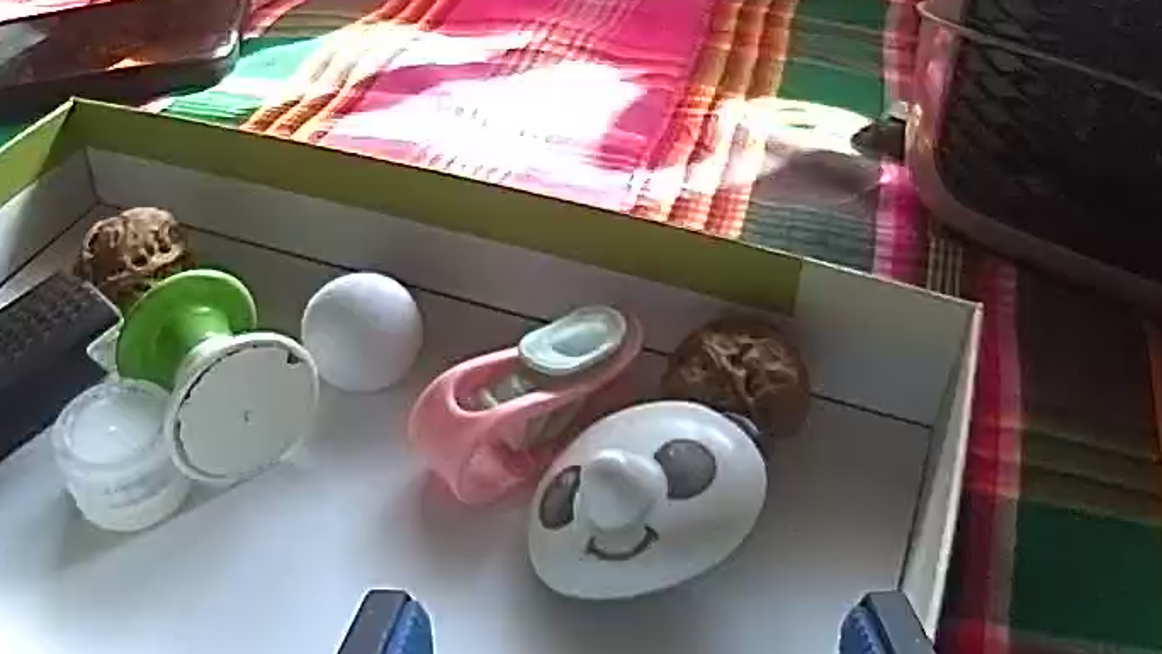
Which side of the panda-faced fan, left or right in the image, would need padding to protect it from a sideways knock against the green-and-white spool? left
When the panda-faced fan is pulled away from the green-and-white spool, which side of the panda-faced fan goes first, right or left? right
